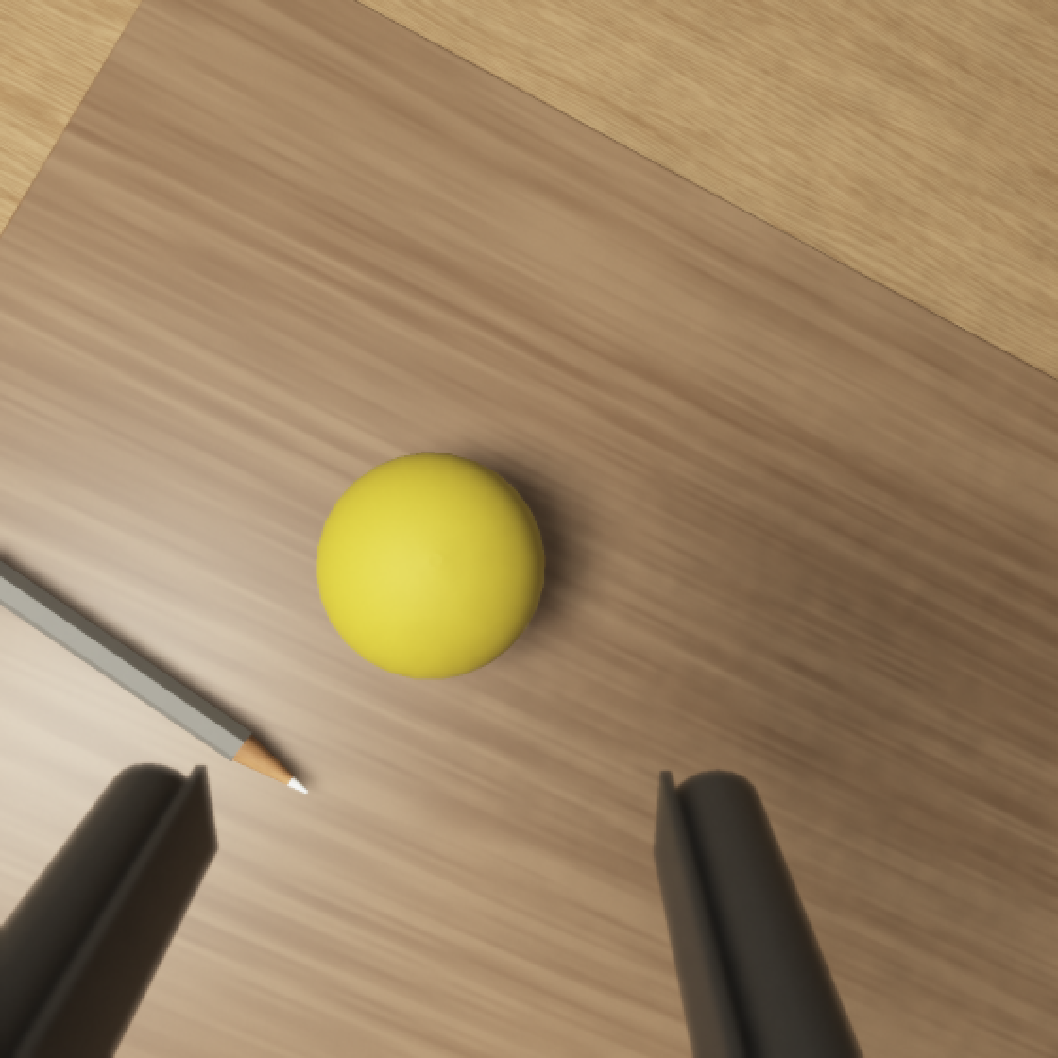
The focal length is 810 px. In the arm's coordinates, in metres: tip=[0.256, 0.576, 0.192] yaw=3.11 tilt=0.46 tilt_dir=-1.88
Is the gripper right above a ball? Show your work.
Ball: at (429, 565)
Spot straight below the gripper: (421, 669)
Offset right in the image ~ 0.001 m
Offset up in the image ~ 0.032 m
Image right, in the arm's axes = (cos(yaw), sin(yaw)) = (cos(3.11), sin(3.11)) = (-1.000, 0.032)
Image up, in the arm's axes = (-sin(yaw), cos(yaw)) = (-0.032, -1.000)
Move = offset right * image right + offset up * image up = 0.001 * (-1.000, 0.032) + 0.032 * (-0.032, -1.000) = (-0.002, -0.032) m
New position = tip + move = (0.256, 0.576) + (-0.002, -0.032) = (0.254, 0.544) m
Distance to move = sqrt((-0.002)**2 + (-0.032)**2) = 0.032 m
Lined up (within 0.02 m)? 0.032 >= 0.02, so no
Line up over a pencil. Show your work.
Pencil: at (136, 675)
Spot straight below the gripper: (421, 669)
Offset right in the image ~ -0.086 m
Offset up in the image ~ -0.001 m
Image right, in the arm's axes = (cos(yaw), sin(yaw)) = (cos(3.11), sin(3.11)) = (-1.000, 0.032)
Image up, in the arm's axes = (-sin(yaw), cos(yaw)) = (-0.032, -1.000)
Move = offset right * image right + offset up * image up = -0.086 * (-1.000, 0.032) + (-0.001) * (-0.032, -1.000) = (0.086, -0.002) m
New position = tip + move = (0.256, 0.576) + (0.086, -0.002) = (0.342, 0.574) m
Distance to move = sqrt(0.086**2 + (-0.002)**2) = 0.086 m
Already lined up (within 0.02 m)? 0.086 >= 0.02, so no
